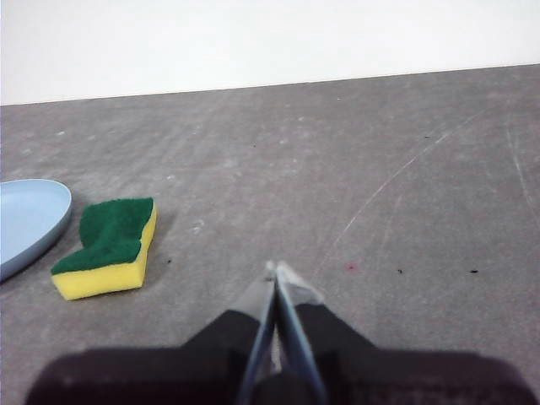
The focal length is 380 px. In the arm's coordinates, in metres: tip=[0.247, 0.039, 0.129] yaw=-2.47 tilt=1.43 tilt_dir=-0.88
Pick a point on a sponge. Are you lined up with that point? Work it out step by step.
Sponge: at (108, 246)
Where the gripper would land if it went straight down: below the picture
Offset right in the picture ≈ -0.145 m
Offset up in the picture ≈ 0.151 m
Picture right, in the arm's axes = (cos(yaw), sin(yaw)) = (cos(-2.47), sin(-2.47)) = (-0.783, -0.622)
Picture up, in the arm's axes = (-sin(yaw), cos(yaw)) = (0.622, -0.783)
Move = offset right × picture right + offset up × picture up = -0.145 × (-0.783, -0.622) + 0.151 × (0.622, -0.783) = (0.207, -0.028) m
Target = tip + move = (0.247, 0.039) + (0.207, -0.028) = (0.454, 0.011) m
Length of the move = √(0.207² + (-0.028)²) = 0.209 m
Lined up (within 0.02 m)? 0.209 ≥ 0.02, so no
